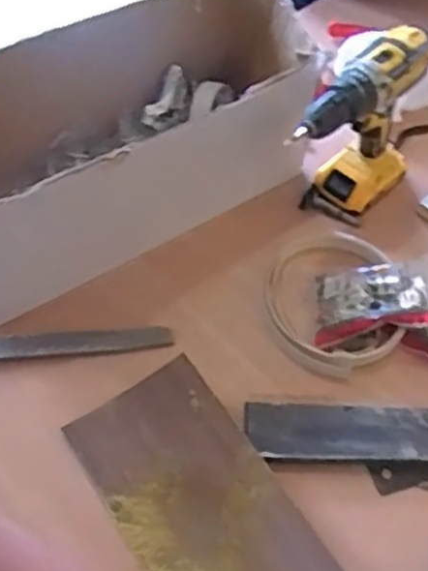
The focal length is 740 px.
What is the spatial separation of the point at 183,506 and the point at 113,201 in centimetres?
31.6

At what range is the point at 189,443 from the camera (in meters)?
0.727

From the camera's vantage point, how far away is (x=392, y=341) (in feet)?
2.638

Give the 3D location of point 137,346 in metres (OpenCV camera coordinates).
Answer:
(-0.083, 0.067, 0.803)

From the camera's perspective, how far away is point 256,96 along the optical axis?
2.596 ft

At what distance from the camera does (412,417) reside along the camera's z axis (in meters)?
0.744

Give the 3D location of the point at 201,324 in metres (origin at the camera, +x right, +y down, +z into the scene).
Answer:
(-0.013, 0.044, 0.831)

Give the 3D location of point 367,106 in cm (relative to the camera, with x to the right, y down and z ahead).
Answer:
(16.0, -18.6, 78.0)

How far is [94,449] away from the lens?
2.406ft

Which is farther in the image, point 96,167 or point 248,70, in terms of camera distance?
point 248,70

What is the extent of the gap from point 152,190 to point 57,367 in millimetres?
214

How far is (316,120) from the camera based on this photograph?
2.448 feet

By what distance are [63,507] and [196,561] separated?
136 mm

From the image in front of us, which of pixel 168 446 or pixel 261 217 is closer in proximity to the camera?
pixel 168 446

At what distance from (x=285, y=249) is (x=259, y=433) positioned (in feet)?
0.822

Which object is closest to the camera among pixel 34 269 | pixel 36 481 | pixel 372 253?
pixel 36 481

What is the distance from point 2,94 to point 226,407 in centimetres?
43.0

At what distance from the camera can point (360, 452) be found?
28.54 inches

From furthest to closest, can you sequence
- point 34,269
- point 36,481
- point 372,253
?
point 372,253 → point 34,269 → point 36,481

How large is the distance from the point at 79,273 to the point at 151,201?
0.117 metres

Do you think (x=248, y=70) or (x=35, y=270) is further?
(x=248, y=70)

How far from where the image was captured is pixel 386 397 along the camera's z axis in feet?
2.522

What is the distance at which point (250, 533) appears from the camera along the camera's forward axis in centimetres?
68.2
